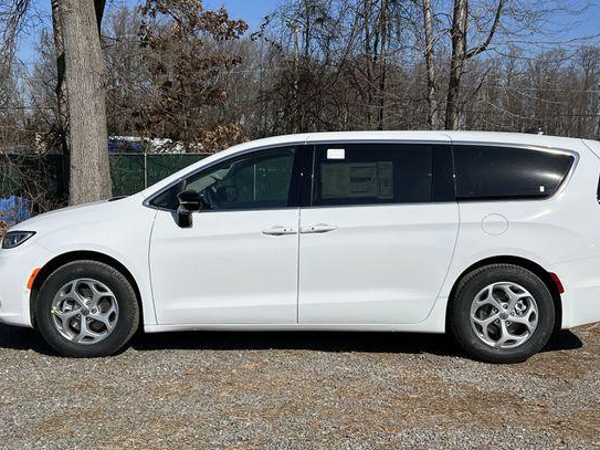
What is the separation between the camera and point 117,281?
17.7 feet

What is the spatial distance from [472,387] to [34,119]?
1219 cm

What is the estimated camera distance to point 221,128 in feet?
60.3

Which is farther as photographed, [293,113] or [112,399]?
[293,113]

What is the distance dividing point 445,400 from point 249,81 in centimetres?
1831

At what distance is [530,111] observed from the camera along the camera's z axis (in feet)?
45.1

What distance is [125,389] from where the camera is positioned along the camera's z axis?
4.78 meters

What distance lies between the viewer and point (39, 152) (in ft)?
46.2

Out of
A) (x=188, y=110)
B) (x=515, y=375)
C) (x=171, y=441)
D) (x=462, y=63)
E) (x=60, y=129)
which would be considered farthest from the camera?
(x=188, y=110)

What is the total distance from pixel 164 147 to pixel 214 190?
1238cm

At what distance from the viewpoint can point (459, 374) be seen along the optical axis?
514cm

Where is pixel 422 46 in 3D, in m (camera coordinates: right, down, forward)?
(2.27, -3.29, 12.60)

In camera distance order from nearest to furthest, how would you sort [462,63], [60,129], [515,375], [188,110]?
[515,375] → [462,63] → [60,129] → [188,110]

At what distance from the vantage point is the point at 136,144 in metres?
16.9

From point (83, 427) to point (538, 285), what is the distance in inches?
136

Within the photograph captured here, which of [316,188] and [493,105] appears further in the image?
[493,105]

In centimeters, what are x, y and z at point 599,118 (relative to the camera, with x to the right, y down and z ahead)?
(677, -240, 1530)

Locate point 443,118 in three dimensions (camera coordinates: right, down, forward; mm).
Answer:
(2702, -1996, 12784)

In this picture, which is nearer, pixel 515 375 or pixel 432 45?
pixel 515 375

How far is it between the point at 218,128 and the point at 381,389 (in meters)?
14.6

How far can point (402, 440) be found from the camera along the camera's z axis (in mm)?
3940

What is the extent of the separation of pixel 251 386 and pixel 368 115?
406 inches

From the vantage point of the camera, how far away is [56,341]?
545 cm
